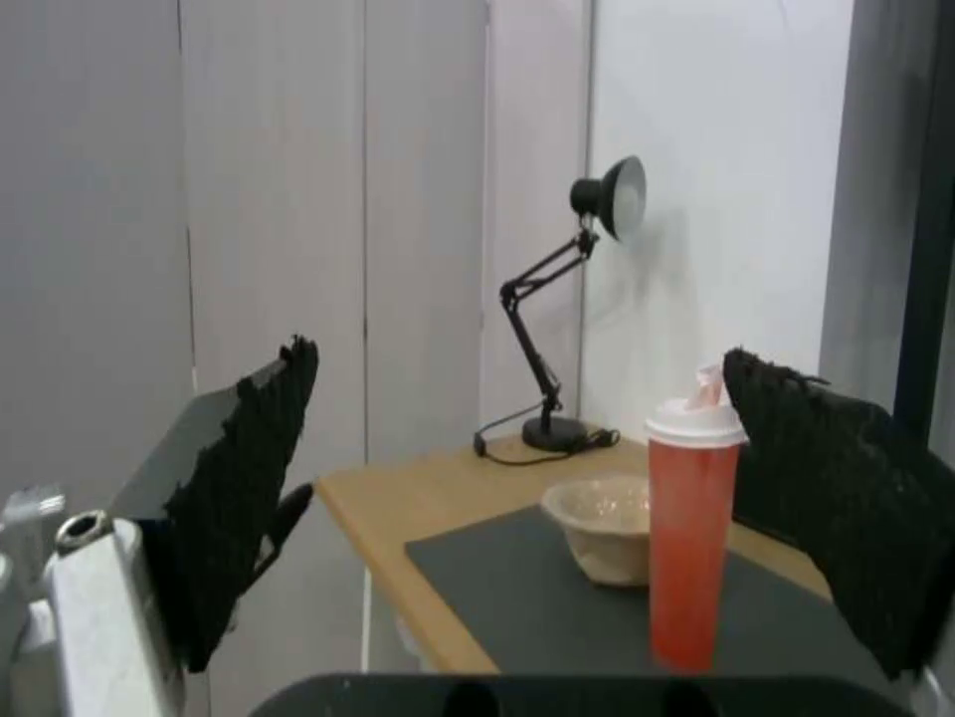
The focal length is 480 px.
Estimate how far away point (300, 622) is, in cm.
131.7
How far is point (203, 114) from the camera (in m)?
1.058
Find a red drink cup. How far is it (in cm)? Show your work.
Location: (691, 527)
Edge pixels: (650, 520), (731, 519)
Apparent size = √((731 - 650)² + (520 - 519)²) = 81 px
Real size ≈ 7.1 cm
Depth = focal length × real size / apparent size = 480 × 7.1 / 81 = 42.1 cm
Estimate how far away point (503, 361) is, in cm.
146.9
